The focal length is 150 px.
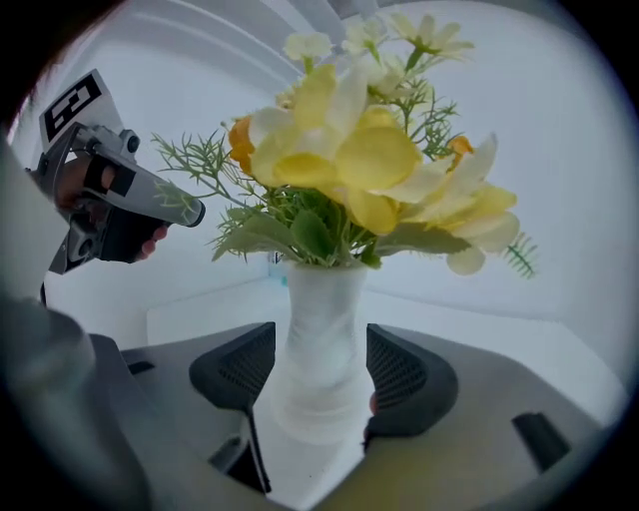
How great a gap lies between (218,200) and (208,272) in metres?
0.241

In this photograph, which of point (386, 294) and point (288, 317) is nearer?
point (288, 317)

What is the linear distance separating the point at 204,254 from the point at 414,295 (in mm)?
677

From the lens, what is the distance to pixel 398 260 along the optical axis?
17.45 inches

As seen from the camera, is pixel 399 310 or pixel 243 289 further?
pixel 243 289

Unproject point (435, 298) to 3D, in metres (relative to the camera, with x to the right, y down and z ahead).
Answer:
(0.347, 0.136, 0.377)

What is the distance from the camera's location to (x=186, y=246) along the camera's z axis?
14.31 inches

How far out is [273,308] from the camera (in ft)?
1.275

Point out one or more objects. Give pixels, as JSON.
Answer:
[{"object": "upright white vase", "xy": [318, 339]}]

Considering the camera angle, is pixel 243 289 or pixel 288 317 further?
pixel 243 289

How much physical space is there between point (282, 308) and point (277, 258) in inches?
9.78

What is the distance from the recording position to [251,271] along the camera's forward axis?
22.09 inches

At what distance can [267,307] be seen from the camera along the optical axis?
391 mm

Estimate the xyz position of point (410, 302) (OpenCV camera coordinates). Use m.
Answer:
(0.280, 0.152, 0.412)

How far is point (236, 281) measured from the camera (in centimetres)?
51.3

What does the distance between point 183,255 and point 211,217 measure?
0.487ft

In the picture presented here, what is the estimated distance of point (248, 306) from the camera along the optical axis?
38.9 cm

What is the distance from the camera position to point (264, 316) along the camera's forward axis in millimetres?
349
